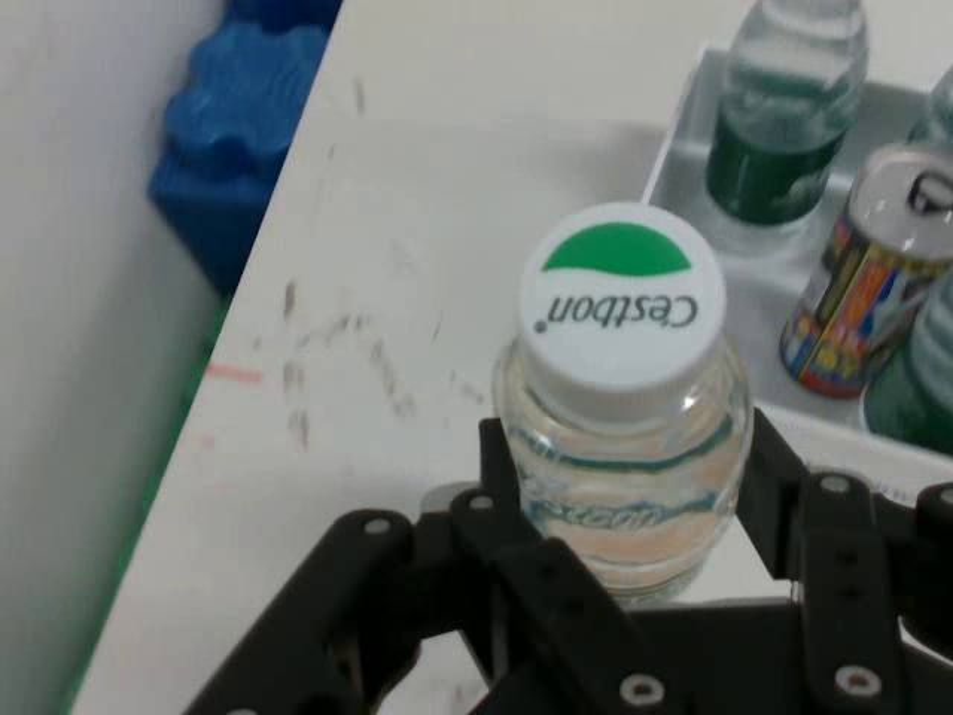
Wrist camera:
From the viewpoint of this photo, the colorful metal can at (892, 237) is thirty-four centimetres away.
